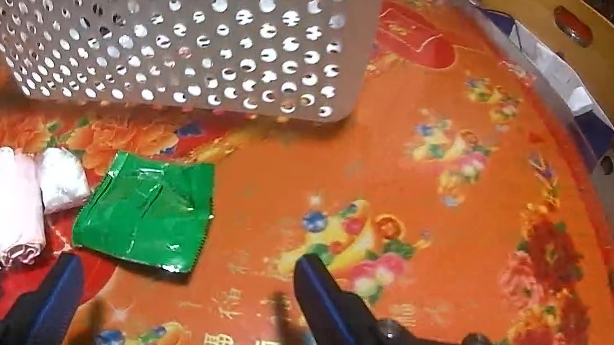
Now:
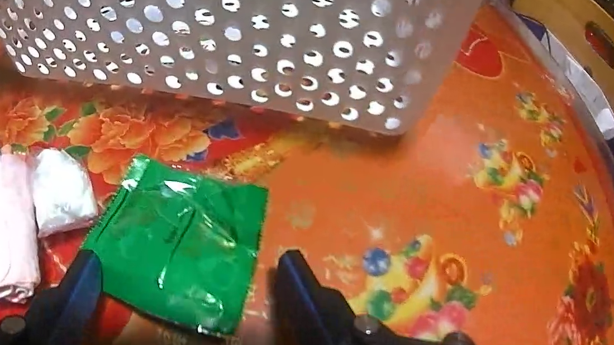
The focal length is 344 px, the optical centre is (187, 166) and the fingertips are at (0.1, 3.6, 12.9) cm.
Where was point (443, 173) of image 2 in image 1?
[380, 151]
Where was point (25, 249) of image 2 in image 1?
[34, 221]
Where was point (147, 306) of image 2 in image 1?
[123, 253]
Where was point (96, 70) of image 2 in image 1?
[88, 90]
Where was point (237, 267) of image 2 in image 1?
[193, 223]
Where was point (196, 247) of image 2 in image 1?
[161, 210]
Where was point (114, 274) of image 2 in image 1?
[100, 234]
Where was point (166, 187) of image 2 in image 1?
[141, 173]
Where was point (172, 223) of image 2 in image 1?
[144, 195]
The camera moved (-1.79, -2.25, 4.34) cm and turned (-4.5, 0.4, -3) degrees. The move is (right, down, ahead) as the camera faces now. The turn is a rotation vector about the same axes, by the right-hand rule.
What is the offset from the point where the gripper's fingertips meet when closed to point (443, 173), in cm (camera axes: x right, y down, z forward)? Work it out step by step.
Same point in image 1: (380, 151)
Lens distortion: too large to triangulate
Depth: about 15.1 cm
Right of the camera: about 14.1 cm
Down from the camera: about 0.4 cm
From the fingertips = (right, down, depth) - fingertips = (14.1, 0.4, 15.1) - (0.1, 3.6, 12.9) = (14.0, -3.2, 2.2) cm
Would closing now pinch that exact spot? no
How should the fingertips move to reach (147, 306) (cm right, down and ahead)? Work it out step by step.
Same point in image 1: (123, 253)
Lens distortion: small
Corrected for the turn = (123, 253) rotated by (4.5, -0.4, 3) degrees = (118, 221)
Shift in y = 221 - 306 = -85 px
Pixels from centre = 221 - 166 = 55 px
Depth = (focal length * move down - pixels from centre * move ahead) / shift = (344 * (-2.25) - 55 * 4.34) / (-85) = (-774 - 238.7) / (-85) = -1012.7 / (-85) = 11.9 cm
Right of the camera: about -1.5 cm
Down from the camera: about 5.2 cm
From the fingertips = (right, down, depth) - fingertips = (-1.5, 5.2, 11.9) - (0.1, 3.6, 12.9) = (-1.6, 1.6, -1.0) cm
Would closing now pinch that exact spot? maybe
